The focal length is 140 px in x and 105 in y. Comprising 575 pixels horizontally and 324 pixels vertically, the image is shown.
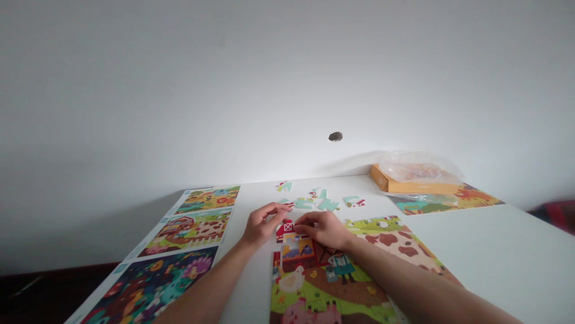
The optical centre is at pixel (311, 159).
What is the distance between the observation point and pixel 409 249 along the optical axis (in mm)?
282

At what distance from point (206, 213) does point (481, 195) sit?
808 mm

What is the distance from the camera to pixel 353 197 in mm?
432

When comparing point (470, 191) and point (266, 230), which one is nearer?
point (266, 230)

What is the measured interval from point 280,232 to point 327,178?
0.971ft

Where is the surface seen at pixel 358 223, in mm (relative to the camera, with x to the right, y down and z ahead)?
(114, 207, 343)

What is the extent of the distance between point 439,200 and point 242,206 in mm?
577

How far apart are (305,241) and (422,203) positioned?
14.09 inches

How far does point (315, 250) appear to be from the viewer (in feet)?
0.94

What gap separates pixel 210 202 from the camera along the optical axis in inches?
16.35

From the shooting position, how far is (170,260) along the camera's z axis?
27.4 centimetres

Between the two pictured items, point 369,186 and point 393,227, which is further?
point 369,186

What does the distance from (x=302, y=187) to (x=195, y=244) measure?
309 millimetres

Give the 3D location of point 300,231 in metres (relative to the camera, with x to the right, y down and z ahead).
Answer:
(-0.023, 0.196, 0.292)

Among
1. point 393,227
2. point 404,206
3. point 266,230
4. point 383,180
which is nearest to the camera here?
point 266,230

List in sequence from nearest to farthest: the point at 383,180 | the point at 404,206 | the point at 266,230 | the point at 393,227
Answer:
the point at 266,230
the point at 393,227
the point at 404,206
the point at 383,180

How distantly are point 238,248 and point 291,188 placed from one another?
0.25 meters

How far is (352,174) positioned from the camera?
1.772 ft

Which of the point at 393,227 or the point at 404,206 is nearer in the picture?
the point at 393,227

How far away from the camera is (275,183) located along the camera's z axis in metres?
0.51

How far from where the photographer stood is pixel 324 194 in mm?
445

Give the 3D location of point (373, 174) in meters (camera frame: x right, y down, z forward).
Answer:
(0.226, 0.072, 0.515)

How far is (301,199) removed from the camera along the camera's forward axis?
429mm
